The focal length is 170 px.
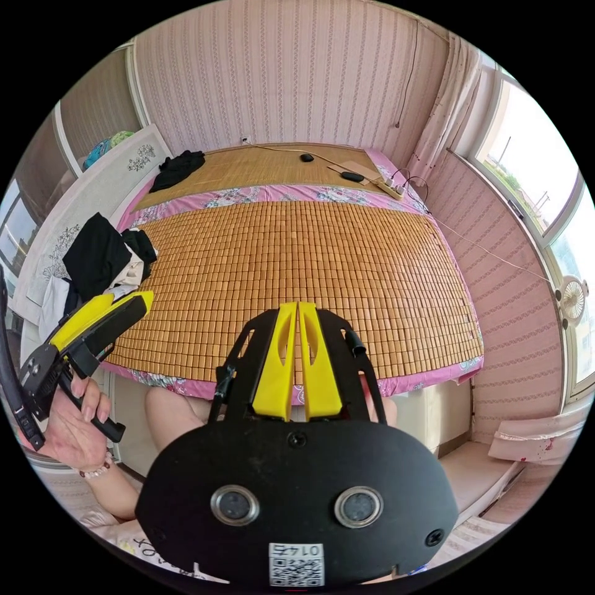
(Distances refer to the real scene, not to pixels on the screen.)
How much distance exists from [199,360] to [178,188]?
4.348 feet

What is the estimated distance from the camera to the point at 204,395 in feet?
1.716

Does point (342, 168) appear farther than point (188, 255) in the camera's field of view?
Yes

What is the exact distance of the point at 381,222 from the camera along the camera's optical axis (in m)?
0.861

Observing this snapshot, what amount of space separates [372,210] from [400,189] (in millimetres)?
344

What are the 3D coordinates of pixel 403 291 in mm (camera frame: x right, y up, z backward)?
(459, 59, -691)

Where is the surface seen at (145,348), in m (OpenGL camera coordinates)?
(-0.642, -0.181, -0.547)

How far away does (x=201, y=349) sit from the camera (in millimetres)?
565

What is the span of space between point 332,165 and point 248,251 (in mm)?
1049

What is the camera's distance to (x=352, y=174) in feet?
3.346

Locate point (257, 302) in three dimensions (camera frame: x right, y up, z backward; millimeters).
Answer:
(-159, 9, -648)

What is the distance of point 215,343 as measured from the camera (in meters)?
0.577

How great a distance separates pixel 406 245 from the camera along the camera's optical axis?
80.3cm

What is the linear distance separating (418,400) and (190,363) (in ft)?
4.936

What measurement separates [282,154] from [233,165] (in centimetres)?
42.1

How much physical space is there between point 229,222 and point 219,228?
6.2 centimetres

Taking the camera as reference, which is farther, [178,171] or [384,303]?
[178,171]

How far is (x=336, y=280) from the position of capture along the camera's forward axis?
0.698 metres

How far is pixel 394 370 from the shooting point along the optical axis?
55.9cm

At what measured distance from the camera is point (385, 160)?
126.1 centimetres
